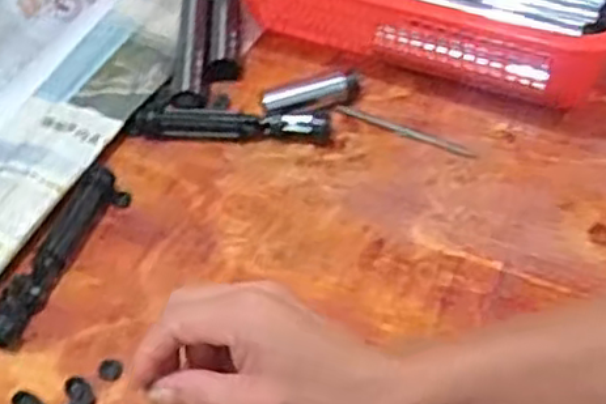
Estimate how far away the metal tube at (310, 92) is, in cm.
65.4
